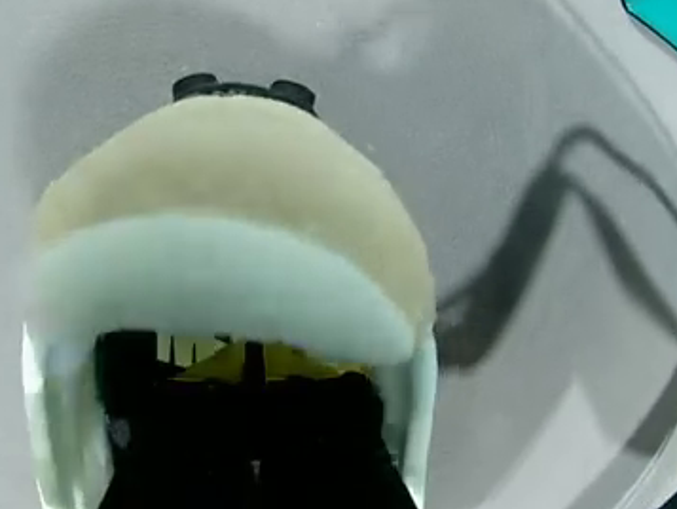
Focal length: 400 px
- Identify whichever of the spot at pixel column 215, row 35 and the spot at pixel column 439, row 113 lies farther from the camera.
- The spot at pixel column 439, row 113
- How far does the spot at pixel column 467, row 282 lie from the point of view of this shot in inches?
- 6.6 inches
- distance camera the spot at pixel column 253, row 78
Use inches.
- 5.3 inches
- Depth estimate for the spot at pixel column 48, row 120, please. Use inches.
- 4.6 inches
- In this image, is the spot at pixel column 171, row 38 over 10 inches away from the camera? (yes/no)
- No
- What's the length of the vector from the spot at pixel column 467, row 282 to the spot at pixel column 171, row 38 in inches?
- 6.1 inches
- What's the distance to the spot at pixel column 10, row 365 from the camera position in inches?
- 4.9 inches
